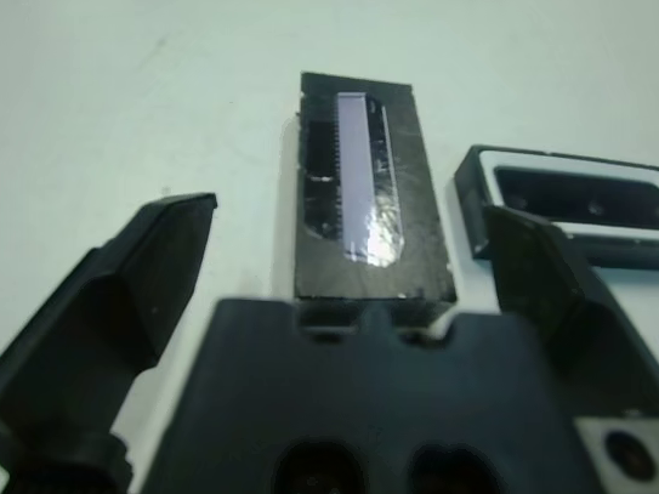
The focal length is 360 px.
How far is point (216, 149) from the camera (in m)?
0.176
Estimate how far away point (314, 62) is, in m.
0.219
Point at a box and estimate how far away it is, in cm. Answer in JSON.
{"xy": [369, 238], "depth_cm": 12.7}
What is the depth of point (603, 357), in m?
0.067
